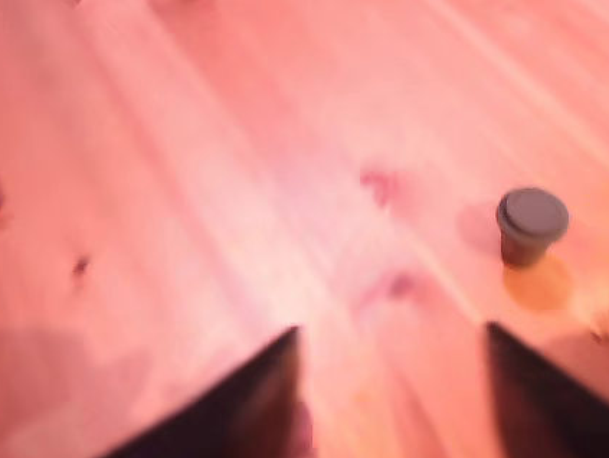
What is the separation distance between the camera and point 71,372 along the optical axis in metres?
0.347

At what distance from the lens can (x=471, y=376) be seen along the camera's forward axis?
0.324 m

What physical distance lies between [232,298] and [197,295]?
0.063ft

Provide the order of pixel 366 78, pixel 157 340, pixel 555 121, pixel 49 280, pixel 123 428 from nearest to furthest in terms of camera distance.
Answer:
pixel 123 428 < pixel 157 340 < pixel 49 280 < pixel 555 121 < pixel 366 78

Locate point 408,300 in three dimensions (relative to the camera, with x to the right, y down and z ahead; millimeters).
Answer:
(56, 39, 351)

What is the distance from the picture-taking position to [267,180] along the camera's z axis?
40.6 centimetres

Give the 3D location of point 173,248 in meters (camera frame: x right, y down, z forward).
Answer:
(-0.075, 0.011, 0.384)

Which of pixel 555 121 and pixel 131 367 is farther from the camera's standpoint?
pixel 555 121

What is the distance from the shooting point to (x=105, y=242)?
391 millimetres

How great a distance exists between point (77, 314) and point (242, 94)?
18.2cm

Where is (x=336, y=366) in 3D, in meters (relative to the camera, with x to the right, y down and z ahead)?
(0.016, 0.070, 0.334)

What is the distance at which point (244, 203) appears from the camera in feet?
1.305

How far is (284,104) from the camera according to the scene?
0.444 m

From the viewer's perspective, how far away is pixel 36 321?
365 mm

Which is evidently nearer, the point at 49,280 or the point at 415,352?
the point at 415,352

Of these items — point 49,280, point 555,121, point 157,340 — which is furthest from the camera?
point 555,121

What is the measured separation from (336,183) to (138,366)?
15.3 cm

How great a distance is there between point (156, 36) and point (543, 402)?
45.9 cm

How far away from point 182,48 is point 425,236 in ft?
0.785

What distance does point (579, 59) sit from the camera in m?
0.445

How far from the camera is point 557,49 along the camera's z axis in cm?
45.2

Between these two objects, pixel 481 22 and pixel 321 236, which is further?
pixel 481 22

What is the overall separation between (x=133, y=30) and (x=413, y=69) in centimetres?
21.5
